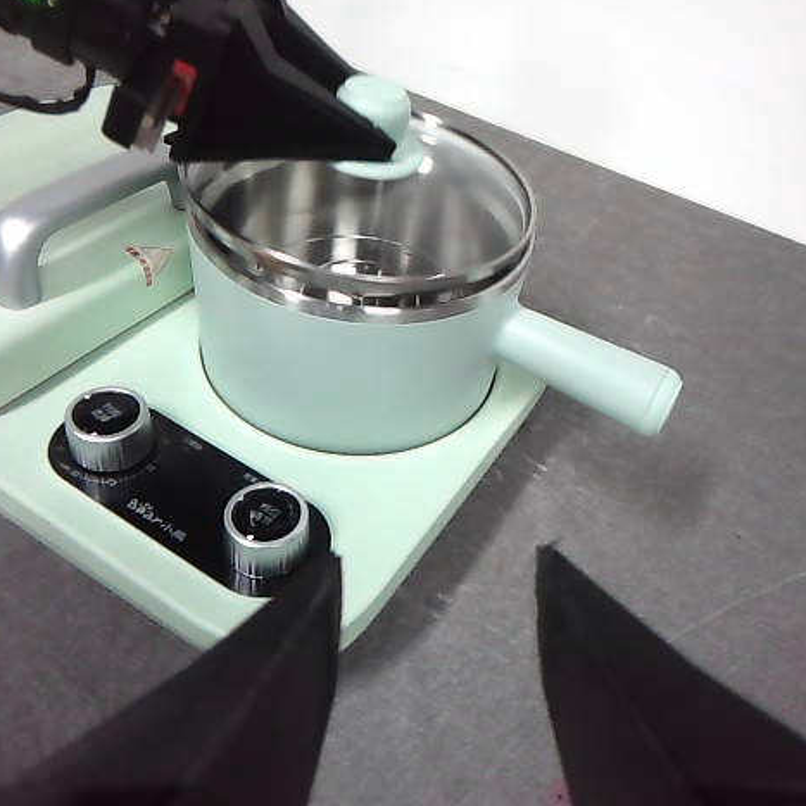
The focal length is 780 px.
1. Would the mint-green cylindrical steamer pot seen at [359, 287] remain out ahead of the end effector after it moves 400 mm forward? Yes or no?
No
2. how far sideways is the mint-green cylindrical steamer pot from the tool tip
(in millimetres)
Left: 30 mm
